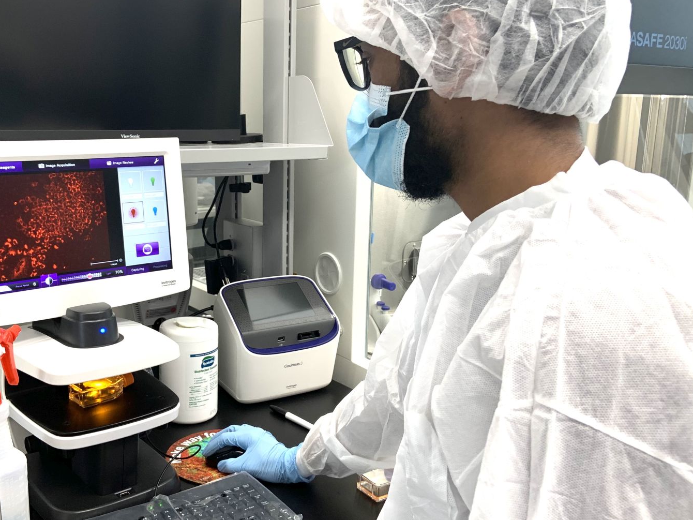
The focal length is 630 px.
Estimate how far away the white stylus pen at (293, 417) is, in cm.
135.3
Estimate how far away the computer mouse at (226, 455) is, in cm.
118.7
